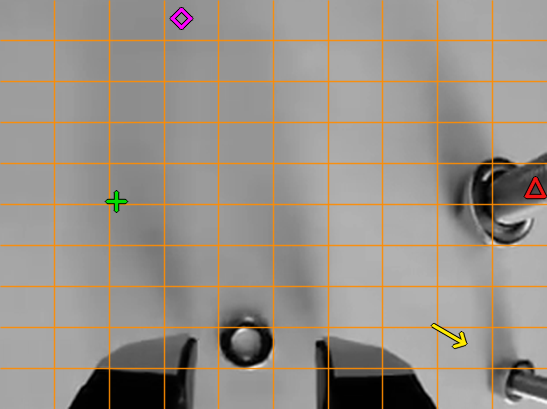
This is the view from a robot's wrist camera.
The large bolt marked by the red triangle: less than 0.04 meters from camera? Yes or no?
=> No
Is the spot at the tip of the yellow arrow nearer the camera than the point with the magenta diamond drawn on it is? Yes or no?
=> Yes
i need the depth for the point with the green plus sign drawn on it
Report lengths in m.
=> 0.137 meters
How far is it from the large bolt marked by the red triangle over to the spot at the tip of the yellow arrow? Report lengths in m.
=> 0.071 meters
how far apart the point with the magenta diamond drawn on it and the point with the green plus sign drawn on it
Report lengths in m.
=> 0.091 meters
